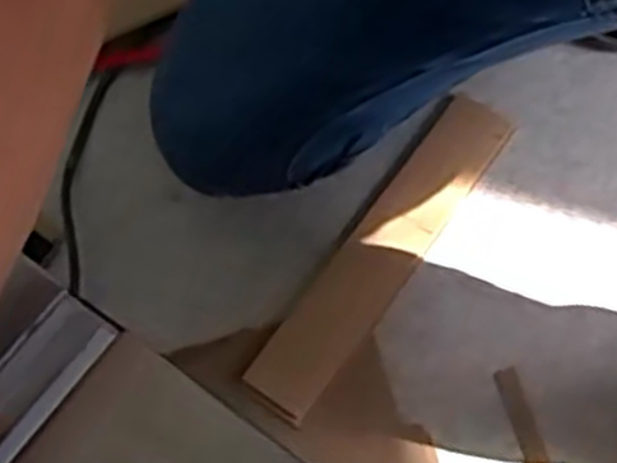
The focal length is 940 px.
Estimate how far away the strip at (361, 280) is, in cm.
76.0
